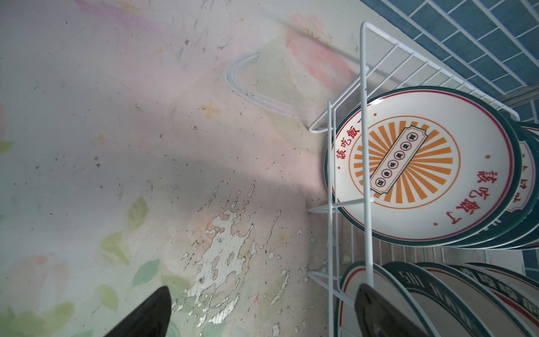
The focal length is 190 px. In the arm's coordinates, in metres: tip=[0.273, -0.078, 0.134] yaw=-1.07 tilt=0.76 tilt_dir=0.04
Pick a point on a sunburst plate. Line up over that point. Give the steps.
Sunburst plate: pixel (422, 166)
Where the gripper would land: (214, 256)
Gap right in the picture ≈ 0.226 m
Gap up in the picture ≈ 0.094 m
Picture right, in the arm's axes = (cos(yaw), sin(yaw)) = (cos(-1.07), sin(-1.07)) = (0.480, -0.877)
Picture up, in the arm's axes = (-sin(yaw), cos(yaw)) = (0.877, 0.480)
Move = gap right × picture right + gap up × picture up = 0.226 × (0.480, -0.877) + 0.094 × (0.877, 0.480) = (0.191, -0.153) m
New position = tip + move = (0.273, -0.078) + (0.191, -0.153) = (0.464, -0.231) m
Distance to move = √(0.191² + (-0.153)²) = 0.245 m
Already lined up (within 0.02 m)? 0.245 ≥ 0.02, so no
